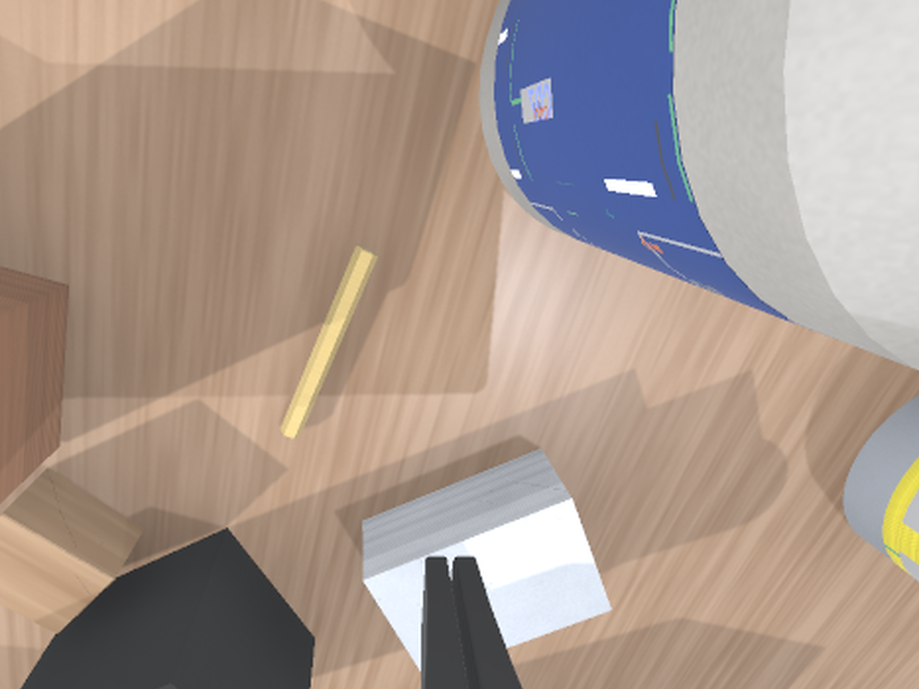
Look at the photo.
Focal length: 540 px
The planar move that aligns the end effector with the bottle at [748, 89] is 18 millimetres to the right and 63 millimetres up.
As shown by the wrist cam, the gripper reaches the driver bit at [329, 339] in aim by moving up.
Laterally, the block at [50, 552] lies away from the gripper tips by 95 millimetres to the left.
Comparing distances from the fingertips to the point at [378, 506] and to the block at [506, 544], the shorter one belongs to the block at [506, 544].
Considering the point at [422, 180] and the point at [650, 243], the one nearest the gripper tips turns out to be the point at [650, 243].
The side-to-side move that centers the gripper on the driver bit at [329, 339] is 23 millimetres to the left.
